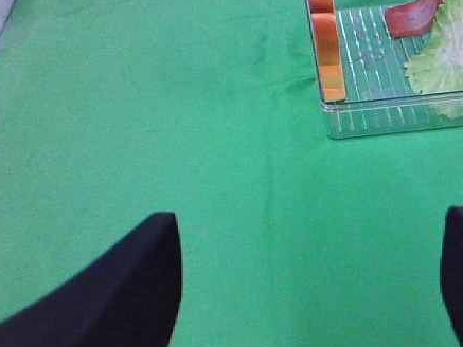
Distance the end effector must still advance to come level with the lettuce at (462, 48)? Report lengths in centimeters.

Approx. 33.2 cm.

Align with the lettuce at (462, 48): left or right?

Right.

